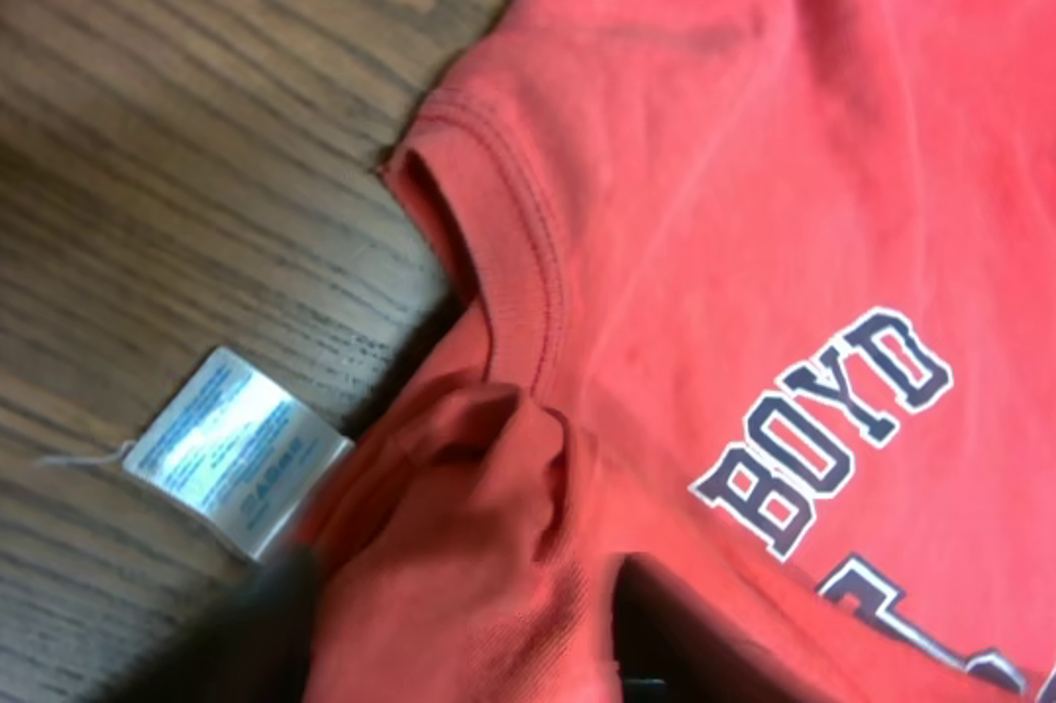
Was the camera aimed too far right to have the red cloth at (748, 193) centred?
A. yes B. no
B
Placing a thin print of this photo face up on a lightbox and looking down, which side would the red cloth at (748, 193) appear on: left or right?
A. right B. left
A
